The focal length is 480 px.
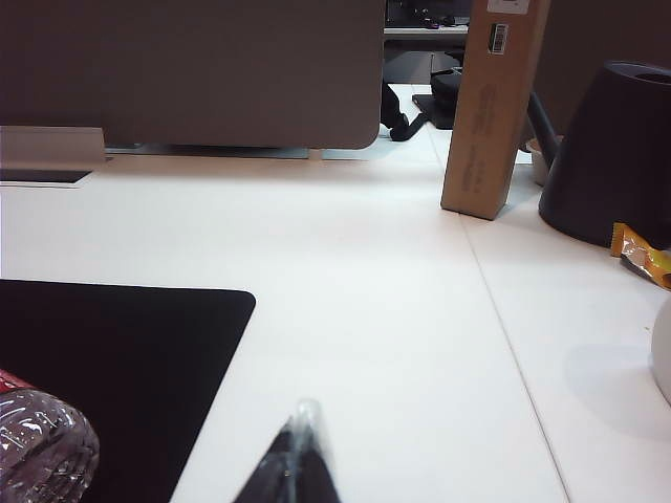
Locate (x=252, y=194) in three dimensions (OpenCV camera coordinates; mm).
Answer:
(-120, -75, 642)

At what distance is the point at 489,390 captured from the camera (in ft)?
1.060

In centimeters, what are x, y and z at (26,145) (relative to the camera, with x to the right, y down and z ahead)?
(-48.2, -16.1, 73.2)

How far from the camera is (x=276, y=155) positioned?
80.0 centimetres

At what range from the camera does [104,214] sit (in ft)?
1.903

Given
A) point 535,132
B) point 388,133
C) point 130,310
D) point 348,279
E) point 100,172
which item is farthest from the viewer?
point 388,133

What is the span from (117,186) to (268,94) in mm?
251

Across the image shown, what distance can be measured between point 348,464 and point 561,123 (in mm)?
659

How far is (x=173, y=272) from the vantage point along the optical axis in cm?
45.7

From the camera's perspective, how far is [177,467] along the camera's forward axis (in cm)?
26.3

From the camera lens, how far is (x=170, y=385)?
317 millimetres

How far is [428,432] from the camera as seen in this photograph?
0.955 feet

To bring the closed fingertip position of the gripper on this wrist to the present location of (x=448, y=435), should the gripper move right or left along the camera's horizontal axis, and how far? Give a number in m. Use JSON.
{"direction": "right", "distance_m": 0.073}

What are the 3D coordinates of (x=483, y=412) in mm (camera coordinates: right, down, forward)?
(91, 104, 306)

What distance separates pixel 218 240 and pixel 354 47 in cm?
34.5

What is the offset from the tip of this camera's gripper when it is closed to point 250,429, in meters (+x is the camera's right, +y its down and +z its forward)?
(-0.047, 0.072, 0.195)

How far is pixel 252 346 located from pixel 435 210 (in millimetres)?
328

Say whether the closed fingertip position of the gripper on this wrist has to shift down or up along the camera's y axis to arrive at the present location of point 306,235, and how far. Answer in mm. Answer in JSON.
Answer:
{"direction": "up", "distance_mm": 54}

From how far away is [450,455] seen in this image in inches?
10.88

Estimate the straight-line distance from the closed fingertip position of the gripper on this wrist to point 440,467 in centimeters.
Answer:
20.4

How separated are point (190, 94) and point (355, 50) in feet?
0.839

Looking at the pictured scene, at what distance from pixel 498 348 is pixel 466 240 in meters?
0.184

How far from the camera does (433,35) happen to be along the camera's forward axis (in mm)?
3444

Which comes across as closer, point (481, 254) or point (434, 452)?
point (434, 452)

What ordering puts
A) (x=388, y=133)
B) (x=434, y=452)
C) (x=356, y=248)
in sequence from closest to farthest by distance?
1. (x=434, y=452)
2. (x=356, y=248)
3. (x=388, y=133)

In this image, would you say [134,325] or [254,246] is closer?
[134,325]

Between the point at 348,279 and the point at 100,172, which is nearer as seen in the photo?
the point at 348,279
